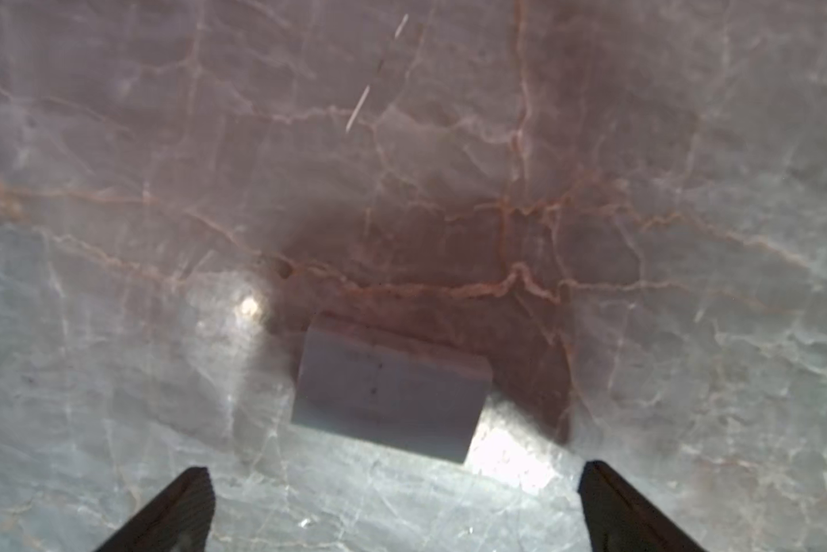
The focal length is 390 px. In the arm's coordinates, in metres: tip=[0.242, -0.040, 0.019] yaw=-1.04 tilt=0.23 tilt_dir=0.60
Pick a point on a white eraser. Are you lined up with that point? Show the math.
White eraser: pixel (388, 393)
Spot straight below the gripper: (396, 449)
Error right in the image ≈ -0.002 m
Error up in the image ≈ 0.023 m
Image right, in the arm's axes = (cos(yaw), sin(yaw)) = (cos(-1.04), sin(-1.04)) = (0.506, -0.862)
Image up, in the arm's axes = (-sin(yaw), cos(yaw)) = (0.862, 0.506)
Move = error right × image right + error up × image up = -0.002 × (0.506, -0.862) + 0.023 × (0.862, 0.506) = (0.019, 0.013) m
Goal = tip + move = (0.242, -0.040) + (0.019, 0.013) = (0.261, -0.027) m
Length of the move = √(0.019² + 0.013²) = 0.023 m
Lined up (within 0.02 m)? 0.023 ≥ 0.02, so no
